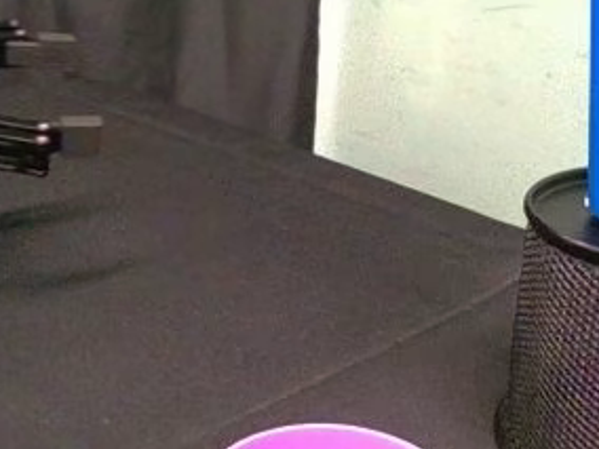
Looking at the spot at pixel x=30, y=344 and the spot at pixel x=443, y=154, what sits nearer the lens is the spot at pixel x=30, y=344.
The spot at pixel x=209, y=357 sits 38 centimetres from the camera.
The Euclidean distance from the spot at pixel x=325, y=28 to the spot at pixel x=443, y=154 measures 22 centimetres.
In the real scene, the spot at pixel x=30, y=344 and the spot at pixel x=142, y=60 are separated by 60 centimetres, point to point.
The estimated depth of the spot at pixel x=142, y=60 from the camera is 93 centimetres.
